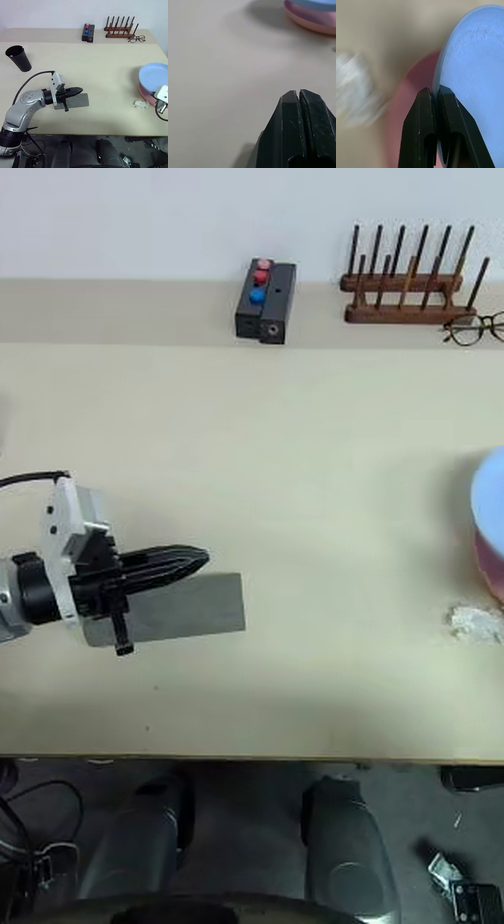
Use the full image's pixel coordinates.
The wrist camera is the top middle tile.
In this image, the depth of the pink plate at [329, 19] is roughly 39.2 cm.
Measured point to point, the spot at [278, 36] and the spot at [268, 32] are 1.9 cm apart.
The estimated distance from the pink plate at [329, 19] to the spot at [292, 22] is 8.3 cm.
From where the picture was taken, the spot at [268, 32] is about 35.1 cm away.
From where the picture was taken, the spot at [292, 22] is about 38.7 cm away.
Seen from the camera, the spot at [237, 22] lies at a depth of 37.5 cm.
